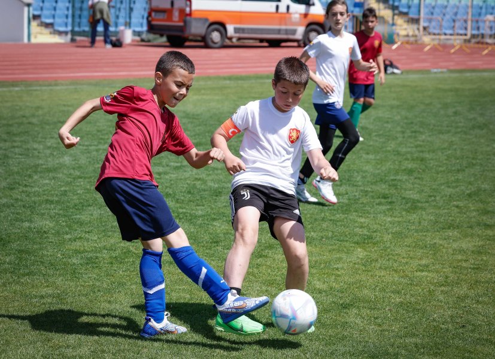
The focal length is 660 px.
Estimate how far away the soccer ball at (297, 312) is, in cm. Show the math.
Endpoints: (271, 312), (317, 312)
Actual size ≈ 27.6 cm
Size in the image = 317 - 271 = 46 px
Depth = focal length * actual size / size in the image = 660 * 27.6 / 46 = 396.0 cm
